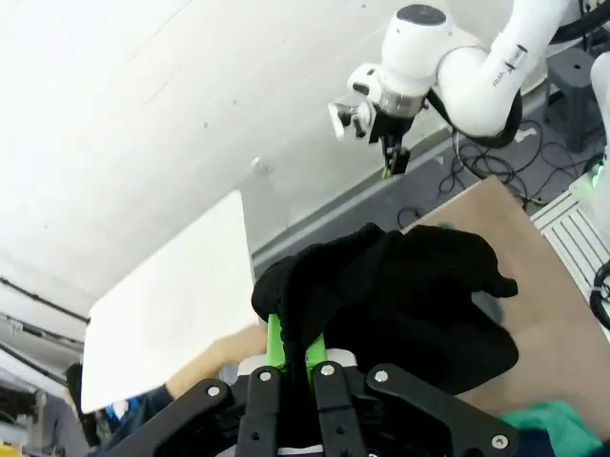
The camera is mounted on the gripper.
(1) how far away is the surface at (74,276) from the camera in this shot
(in meters) Tell me briefly.
Solution: 2.1 m or so.
(2) how far away is the surface at (139,381) from the camera in this shot
(in meters) Tell me briefly.
Solution: 1.1 m or so.
(3) how far away is the surface at (335,29) from the camera in this shot
(in meters) Tell me briefly.
Solution: 1.3 m or so.
(4) how far away is the surface at (499,221) from the camera in this shot
(in meters) Tell me briefly.
Solution: 0.6 m or so.
(5) how far away is the surface at (529,156) from the camera in this shot
(in meters) Tell me briefly.
Solution: 1.5 m or so.
(6) how far away is the surface at (457,139) from the camera in this shot
(in meters) Tell me briefly.
Solution: 1.8 m or so.
